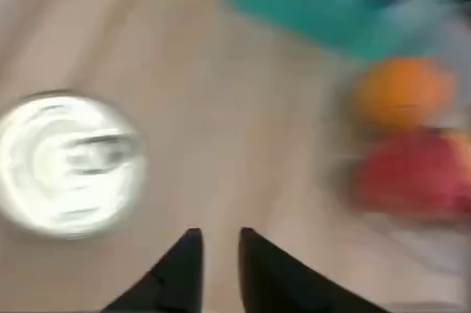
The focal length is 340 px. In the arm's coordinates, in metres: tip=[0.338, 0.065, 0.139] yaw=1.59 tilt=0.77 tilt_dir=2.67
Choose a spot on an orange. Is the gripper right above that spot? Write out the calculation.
Orange: pixel (407, 87)
Where the gripper would land: (117, 268)
Offset right in the picture ≈ 0.235 m
Offset up in the picture ≈ 0.159 m
Picture right, in the arm's axes = (cos(yaw), sin(yaw)) = (cos(1.59), sin(1.59)) = (-0.019, 1.000)
Picture up, in the arm's axes = (-sin(yaw), cos(yaw)) = (-1.000, -0.019)
Move = offset right * picture right + offset up * picture up = 0.235 * (-0.019, 1.000) + 0.159 * (-1.000, -0.019) = (-0.163, 0.232) m
New position = tip + move = (0.338, 0.065) + (-0.163, 0.232) = (0.175, 0.297) m
Length of the move = sqrt((-0.163)^2 + 0.232^2) = 0.284 m
Lined up (within 0.02 m)? 0.284 >= 0.02, so no
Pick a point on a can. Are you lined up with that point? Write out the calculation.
Can: pixel (63, 161)
Where the gripper would land: (117, 268)
Offset right in the picture ≈ -0.042 m
Offset up in the picture ≈ 0.064 m
Picture right, in the arm's axes = (cos(yaw), sin(yaw)) = (cos(1.59), sin(1.59)) = (-0.019, 1.000)
Picture up, in the arm's axes = (-sin(yaw), cos(yaw)) = (-1.000, -0.019)
Move = offset right * picture right + offset up * picture up = -0.042 * (-0.019, 1.000) + 0.064 * (-1.000, -0.019) = (-0.063, -0.043) m
New position = tip + move = (0.338, 0.065) + (-0.063, -0.043) = (0.275, 0.022) m
Length of the move = sqrt((-0.063)^2 + (-0.043)^2) = 0.076 m
Lined up (within 0.02 m)? 0.076 >= 0.02, so no
